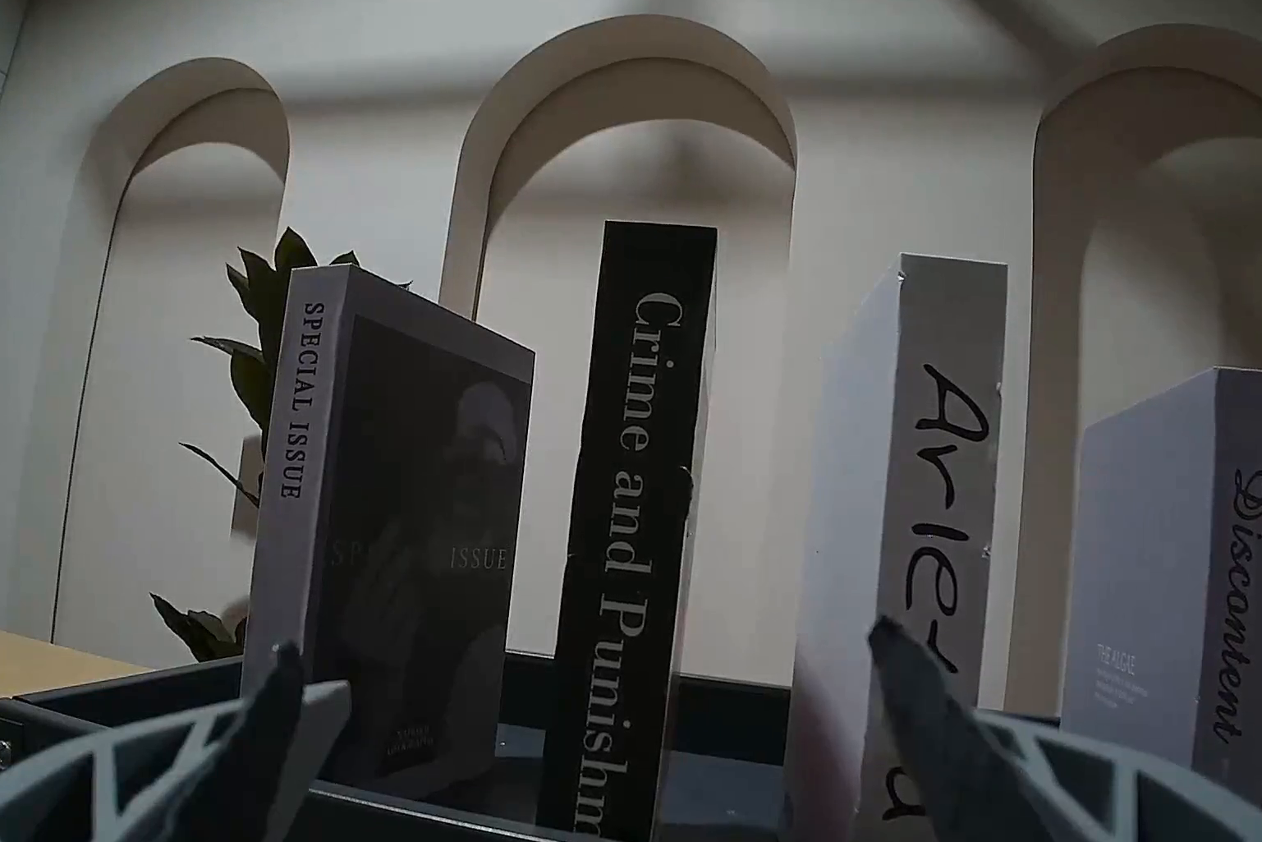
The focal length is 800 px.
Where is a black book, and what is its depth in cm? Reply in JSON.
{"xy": [642, 433], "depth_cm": 27.7}
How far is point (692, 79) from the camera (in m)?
1.968
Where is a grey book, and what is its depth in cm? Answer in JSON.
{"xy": [1182, 478], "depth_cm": 29.0}
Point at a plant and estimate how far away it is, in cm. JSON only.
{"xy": [263, 286], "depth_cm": 158.5}
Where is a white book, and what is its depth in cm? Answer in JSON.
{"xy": [912, 388], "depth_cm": 27.9}
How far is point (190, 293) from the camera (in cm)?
225.5
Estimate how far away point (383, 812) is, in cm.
26.5
